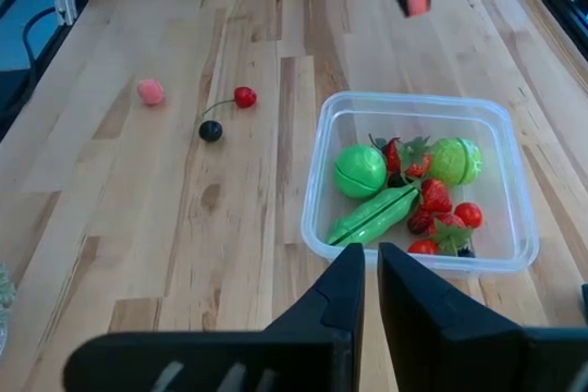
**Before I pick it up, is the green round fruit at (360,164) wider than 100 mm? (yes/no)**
no

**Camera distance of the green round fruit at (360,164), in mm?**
about 363 mm

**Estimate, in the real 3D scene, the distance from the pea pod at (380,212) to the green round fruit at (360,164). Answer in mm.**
about 56 mm

